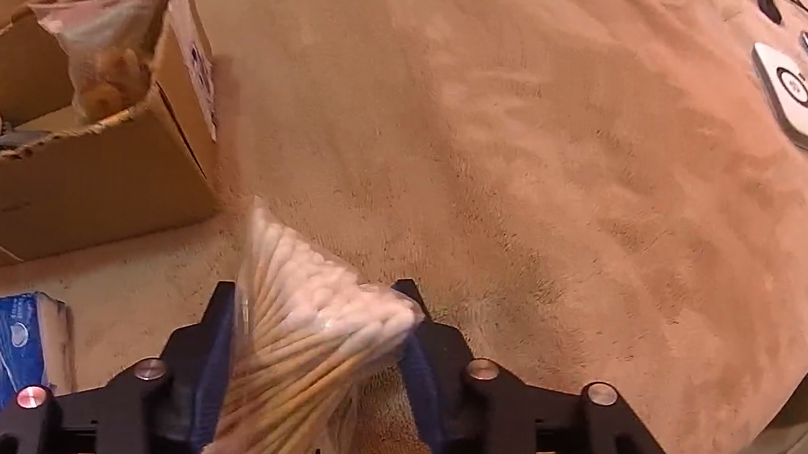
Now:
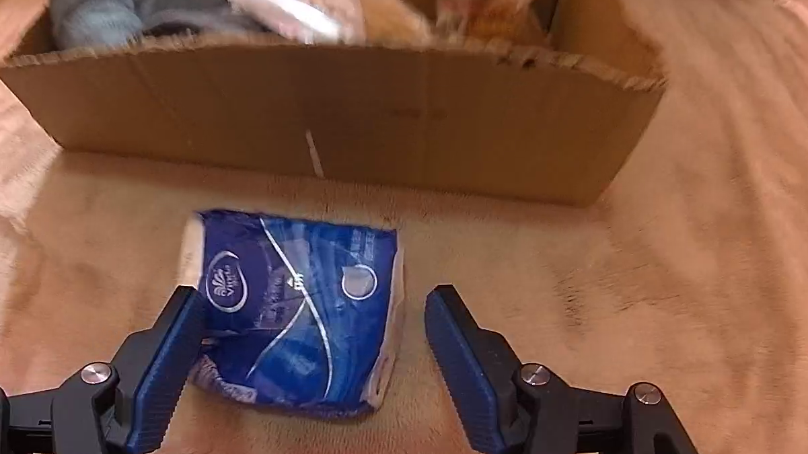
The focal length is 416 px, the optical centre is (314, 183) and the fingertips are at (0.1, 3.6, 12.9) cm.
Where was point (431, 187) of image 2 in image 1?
[91, 244]
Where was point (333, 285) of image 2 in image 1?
[8, 341]
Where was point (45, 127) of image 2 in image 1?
out of view
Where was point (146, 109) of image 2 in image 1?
out of view
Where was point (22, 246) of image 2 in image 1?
out of view
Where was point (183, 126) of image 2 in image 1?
out of view
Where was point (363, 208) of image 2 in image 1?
[47, 276]
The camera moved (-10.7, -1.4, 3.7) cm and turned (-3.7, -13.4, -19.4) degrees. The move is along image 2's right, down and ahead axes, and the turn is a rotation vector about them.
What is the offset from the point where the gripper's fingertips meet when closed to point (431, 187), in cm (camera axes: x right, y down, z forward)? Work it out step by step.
Same point in image 1: (91, 244)
Lens distortion: too large to triangulate
Depth by eye ~ 14.8 cm
Right of the camera = (x - centre x) * depth / focal length = (431 - 314) * 14.8 / 416 = 4.2 cm
Down from the camera = (y - centre y) * depth / focal length = (187 - 183) * 14.8 / 416 = 0.1 cm
Offset = (right, down, depth) - fingertips = (4.2, 0.1, 14.8) - (0.1, 3.6, 12.9) = (4.1, -3.5, 1.9) cm
Would closing now pinch that exact spot? no
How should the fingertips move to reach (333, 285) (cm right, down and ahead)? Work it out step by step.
Same point in image 1: (8, 341)
Lens distortion: too large to triangulate
Depth by eye ~ 11.5 cm
Right of the camera = (x - centre x) * depth / focal length = (333 - 314) * 11.5 / 416 = 0.5 cm
Down from the camera = (y - centre y) * depth / focal length = (285 - 183) * 11.5 / 416 = 2.8 cm
Offset = (right, down, depth) - fingertips = (0.5, 2.8, 11.5) - (0.1, 3.6, 12.9) = (0.4, -0.8, -1.4) cm
Would closing now pinch that exact spot? maybe
